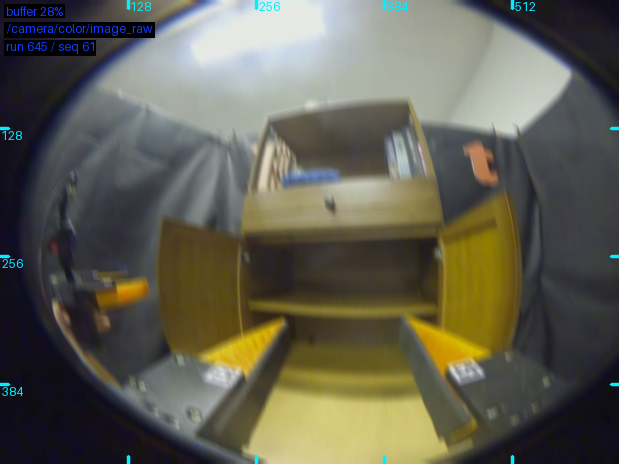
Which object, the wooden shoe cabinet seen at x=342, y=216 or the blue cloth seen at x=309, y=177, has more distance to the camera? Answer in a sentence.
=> The blue cloth is farther.
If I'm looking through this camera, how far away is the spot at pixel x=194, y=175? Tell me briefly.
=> Close to 846 mm.
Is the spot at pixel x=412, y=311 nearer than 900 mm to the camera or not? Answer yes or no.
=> Yes.
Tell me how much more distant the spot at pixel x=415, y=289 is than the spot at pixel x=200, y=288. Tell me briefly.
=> Roughly 293 mm farther from the camera.
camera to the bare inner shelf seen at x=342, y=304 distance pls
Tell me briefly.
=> Somewhere near 565 mm.
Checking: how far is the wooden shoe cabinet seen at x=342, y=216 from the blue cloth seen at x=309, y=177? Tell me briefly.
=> 170 mm or so.
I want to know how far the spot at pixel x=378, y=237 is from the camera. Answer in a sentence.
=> That's 455 mm.
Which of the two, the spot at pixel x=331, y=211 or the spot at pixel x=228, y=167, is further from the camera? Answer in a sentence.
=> The spot at pixel x=228, y=167 lies farther out.
